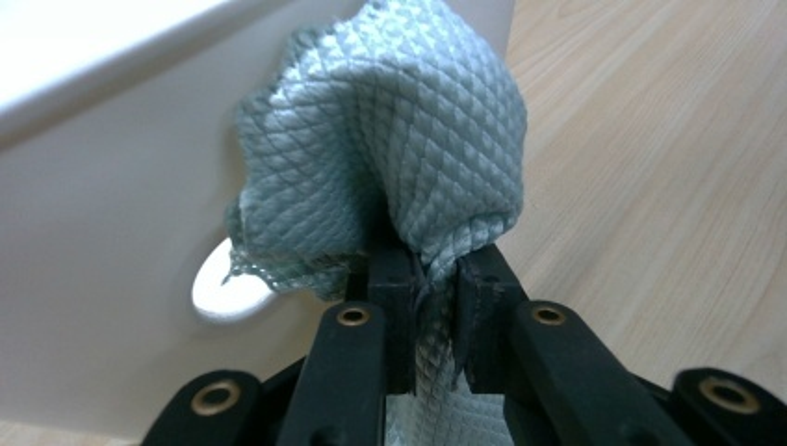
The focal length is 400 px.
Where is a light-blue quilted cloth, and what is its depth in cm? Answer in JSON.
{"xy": [381, 132], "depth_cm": 8.1}
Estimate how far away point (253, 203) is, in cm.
8.4
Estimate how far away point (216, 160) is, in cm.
8.1
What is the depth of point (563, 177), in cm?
22.1
